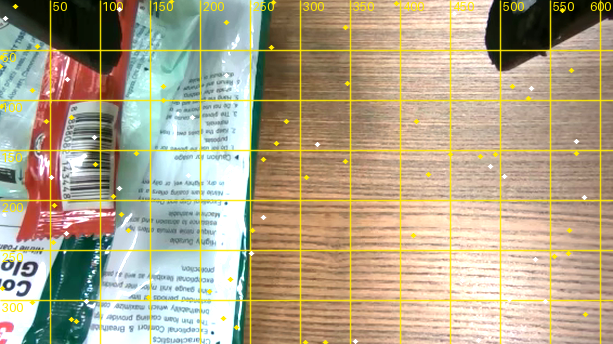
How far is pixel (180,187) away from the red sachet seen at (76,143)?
Approximately 4.2 cm
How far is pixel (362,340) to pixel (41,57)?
Approximately 15.5 cm
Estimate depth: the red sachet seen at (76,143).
Approximately 9.8 cm
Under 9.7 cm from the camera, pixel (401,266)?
No
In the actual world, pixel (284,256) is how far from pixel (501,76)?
Approximately 12.4 cm
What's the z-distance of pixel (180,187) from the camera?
Approximately 13.4 cm
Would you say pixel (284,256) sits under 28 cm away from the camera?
Yes
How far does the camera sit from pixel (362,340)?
Approximately 12.9 cm
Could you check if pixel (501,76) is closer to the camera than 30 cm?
Yes
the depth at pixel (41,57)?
Approximately 12.4 cm
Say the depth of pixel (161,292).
Approximately 12.3 cm
